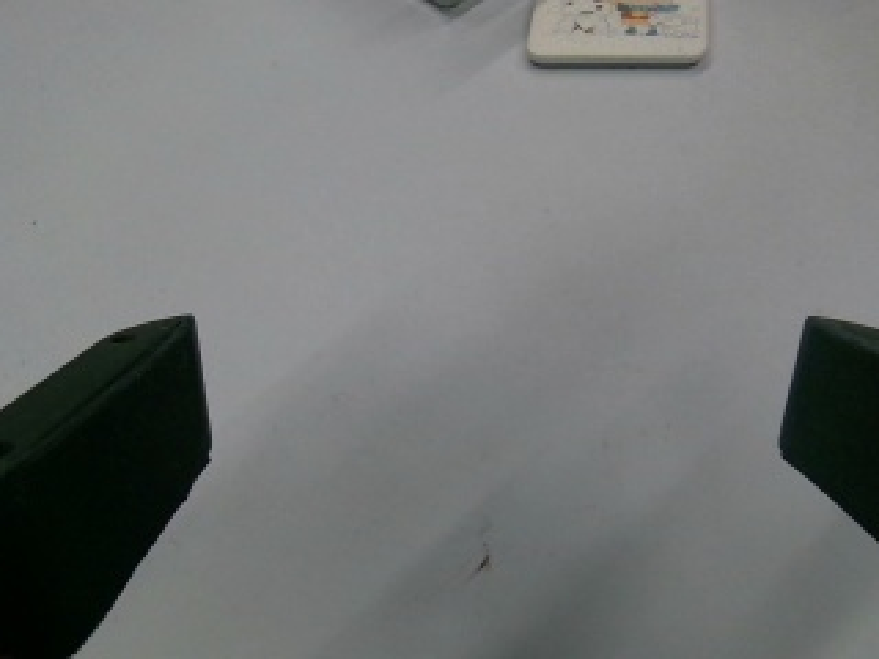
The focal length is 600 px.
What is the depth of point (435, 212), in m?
0.180
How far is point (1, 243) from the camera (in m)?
0.203
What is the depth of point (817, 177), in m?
0.165
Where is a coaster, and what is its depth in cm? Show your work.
Pixel: (586, 31)
Opposite edges: (531, 32), (707, 32)
Apparent size = 707 - 531 = 176 px
True size ~ 5.6 cm
Depth = focal length * true size / apparent size = 600 * 5.6 / 176 = 19.1 cm
